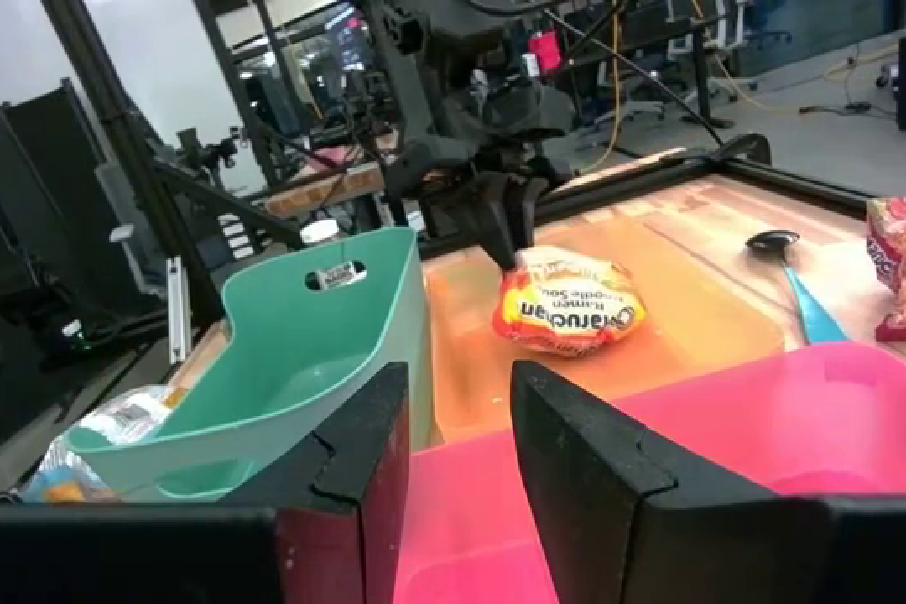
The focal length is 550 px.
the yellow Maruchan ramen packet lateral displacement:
right: 10.5 cm
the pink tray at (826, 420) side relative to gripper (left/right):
right
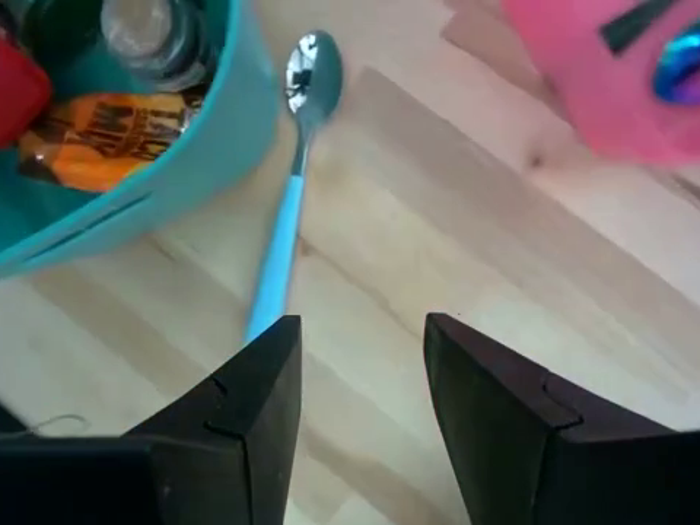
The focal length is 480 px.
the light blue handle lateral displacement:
left: 4.1 cm
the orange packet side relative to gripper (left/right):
left
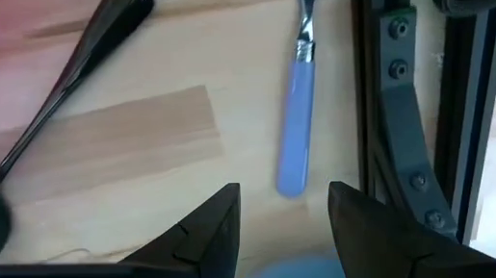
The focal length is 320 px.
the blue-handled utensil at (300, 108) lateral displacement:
right: 1.0 cm
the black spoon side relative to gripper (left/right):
left
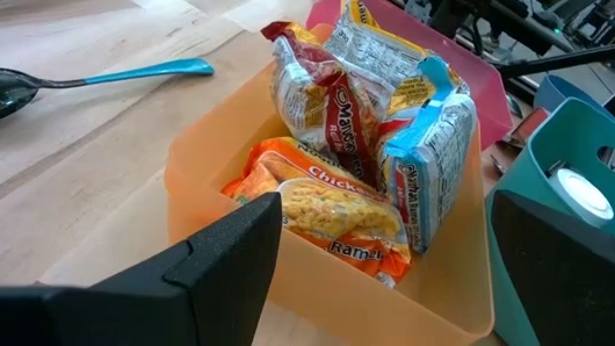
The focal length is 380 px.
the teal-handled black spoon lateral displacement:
left: 21.7 cm
